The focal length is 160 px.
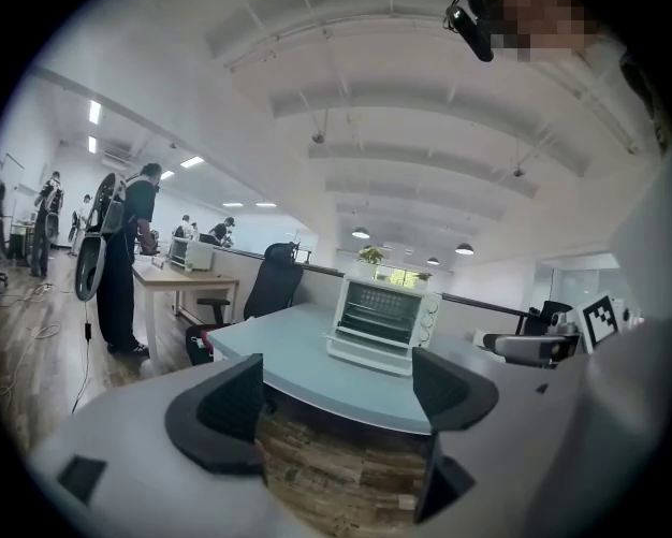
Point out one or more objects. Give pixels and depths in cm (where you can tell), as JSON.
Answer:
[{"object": "oven", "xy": [383, 314]}, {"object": "person", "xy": [126, 261]}, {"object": "wooden desk", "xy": [190, 282], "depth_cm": 89.3}, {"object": "black office chair", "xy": [274, 287], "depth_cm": 104.5}]

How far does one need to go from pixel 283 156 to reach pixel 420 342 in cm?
378.9

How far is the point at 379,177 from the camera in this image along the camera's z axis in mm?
3607

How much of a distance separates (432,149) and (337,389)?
3.830 m

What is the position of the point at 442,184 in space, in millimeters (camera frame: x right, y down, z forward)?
(2447, -1962, 3091)

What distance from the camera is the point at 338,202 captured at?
4.892m

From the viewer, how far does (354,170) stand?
3560mm

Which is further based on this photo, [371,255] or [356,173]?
[356,173]

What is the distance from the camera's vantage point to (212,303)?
97.1 cm

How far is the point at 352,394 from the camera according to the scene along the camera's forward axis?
322 millimetres

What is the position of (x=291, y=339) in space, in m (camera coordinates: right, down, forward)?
(-0.159, 0.252, 0.538)

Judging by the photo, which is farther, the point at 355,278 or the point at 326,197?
the point at 326,197

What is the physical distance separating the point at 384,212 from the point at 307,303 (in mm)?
4377

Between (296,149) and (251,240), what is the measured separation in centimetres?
303.4

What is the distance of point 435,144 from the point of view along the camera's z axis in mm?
2294

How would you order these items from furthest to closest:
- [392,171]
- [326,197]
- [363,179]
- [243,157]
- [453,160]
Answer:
[326,197] > [363,179] > [392,171] > [453,160] > [243,157]

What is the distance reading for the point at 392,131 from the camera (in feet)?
7.614

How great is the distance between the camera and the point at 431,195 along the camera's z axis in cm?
355.5
